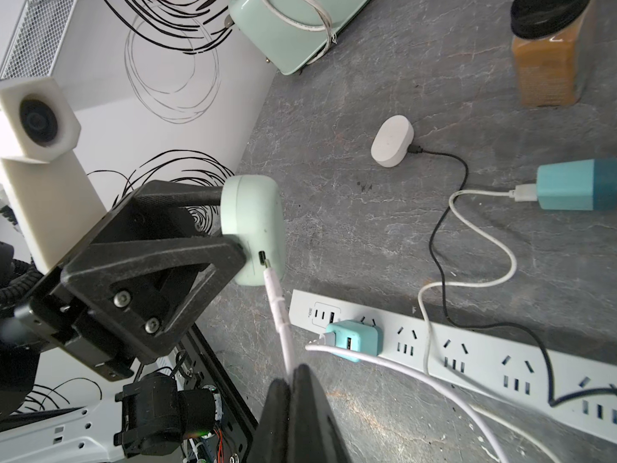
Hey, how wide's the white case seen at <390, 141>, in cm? ~4.5 centimeters
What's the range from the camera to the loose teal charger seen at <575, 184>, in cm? ~20.8 centimeters
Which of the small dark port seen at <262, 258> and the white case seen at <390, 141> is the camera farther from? the white case
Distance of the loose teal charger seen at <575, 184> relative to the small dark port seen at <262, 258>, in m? ~0.234 meters
